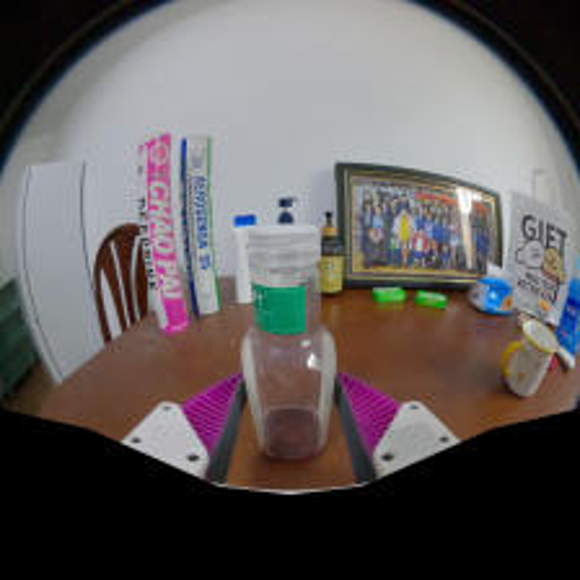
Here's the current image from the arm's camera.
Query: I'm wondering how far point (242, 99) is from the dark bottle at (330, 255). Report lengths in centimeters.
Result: 59.0 cm
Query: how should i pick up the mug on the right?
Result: take it by its yellow handle or gently around the body, and keep it upright in case there's something in it.
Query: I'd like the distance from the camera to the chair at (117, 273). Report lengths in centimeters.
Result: 70.5 cm
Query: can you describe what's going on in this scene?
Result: a gripper with purple ribbed fingers is reaching over a brown wooden table, with a clear bottle between its fingers. further back there are two tall tubes, a few bottles, a framed group photo, some small green packets and a mug. a white wall is behind it all, with a wooden chair off to the left.
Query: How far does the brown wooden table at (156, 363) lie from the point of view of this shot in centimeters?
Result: 31.0 cm
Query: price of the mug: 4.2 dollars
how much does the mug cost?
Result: 4.2 dollars
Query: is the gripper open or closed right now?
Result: it's open, with its fingers spread on either side of the bottle.
